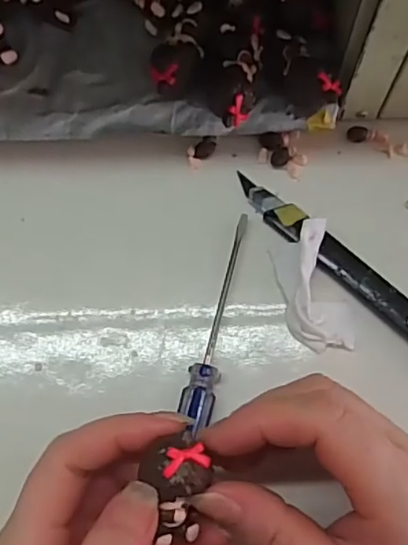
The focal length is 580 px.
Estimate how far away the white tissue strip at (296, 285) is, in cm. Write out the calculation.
Opposite edges: (309, 218), (345, 350)
Actual size ≈ 6.5 cm
Apparent size = √((345 − 309)² + (350 − 218)²) = 137 px
Distance from the camera = focal length × actual size / apparent size = 580 × 6.5 / 137 = 27.5 cm
